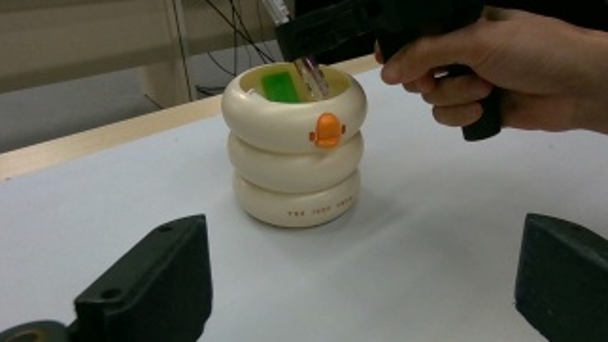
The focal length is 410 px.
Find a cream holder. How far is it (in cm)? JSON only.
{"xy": [295, 142], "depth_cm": 25.8}
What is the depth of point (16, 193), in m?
0.335
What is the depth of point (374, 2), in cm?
21.5
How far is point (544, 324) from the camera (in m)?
0.088
